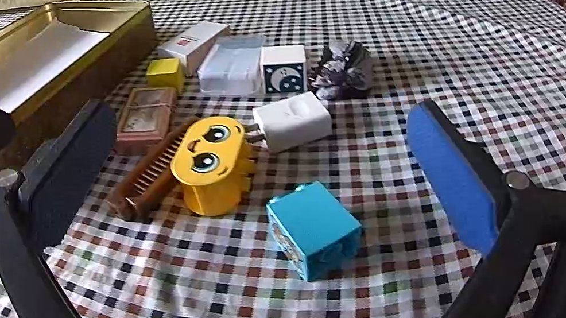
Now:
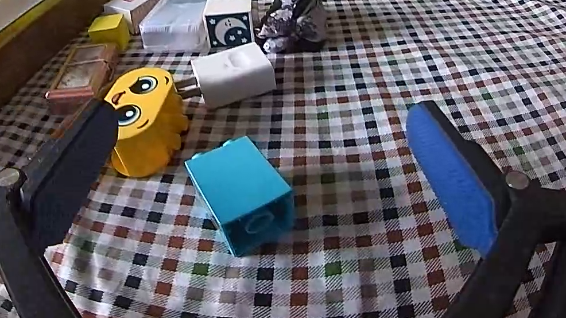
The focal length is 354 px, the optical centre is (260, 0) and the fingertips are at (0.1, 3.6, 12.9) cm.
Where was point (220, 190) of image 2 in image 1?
[301, 228]
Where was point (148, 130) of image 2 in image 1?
[228, 177]
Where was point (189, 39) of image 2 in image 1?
[245, 86]
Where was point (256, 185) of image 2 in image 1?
[332, 222]
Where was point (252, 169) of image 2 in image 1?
[327, 209]
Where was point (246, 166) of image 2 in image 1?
[322, 207]
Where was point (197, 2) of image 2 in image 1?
[248, 47]
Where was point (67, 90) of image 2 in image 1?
[134, 134]
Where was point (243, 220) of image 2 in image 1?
[321, 251]
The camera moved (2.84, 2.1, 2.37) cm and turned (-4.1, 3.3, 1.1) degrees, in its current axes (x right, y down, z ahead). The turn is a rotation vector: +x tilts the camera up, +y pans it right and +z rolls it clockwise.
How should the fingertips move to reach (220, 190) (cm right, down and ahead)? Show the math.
Match in image 1: (301, 228)
Lens distortion: too large to triangulate
Depth ≈ 12.4 cm
Right of the camera ≈ -1.6 cm
Down from the camera ≈ 7.4 cm
Offset = (right, down, depth) − fingertips = (-1.6, 7.4, 12.4) − (0.1, 3.6, 12.9) = (-1.7, 3.8, -0.5) cm
Is that point where the fingertips would close? no
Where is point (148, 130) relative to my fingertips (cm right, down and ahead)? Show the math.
Match in image 1: (228, 177)
Lens distortion: too large to triangulate
Depth ≈ 16.0 cm
Right of the camera ≈ -5.5 cm
Down from the camera ≈ 6.4 cm
Offset = (right, down, depth) − fingertips = (-5.5, 6.4, 16.0) − (0.1, 3.6, 12.9) = (-5.6, 2.8, 3.1) cm
Is that point where the fingertips would close? no
